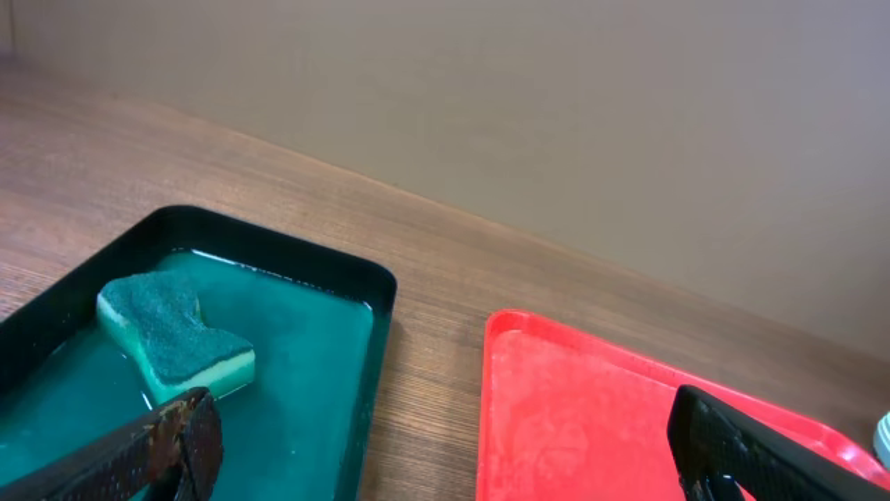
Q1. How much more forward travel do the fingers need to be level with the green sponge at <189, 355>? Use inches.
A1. about 4.9 in

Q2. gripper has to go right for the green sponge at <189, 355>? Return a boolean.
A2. false

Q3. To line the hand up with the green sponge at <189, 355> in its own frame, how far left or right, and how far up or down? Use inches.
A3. left: 5.5 in and down: 3.4 in

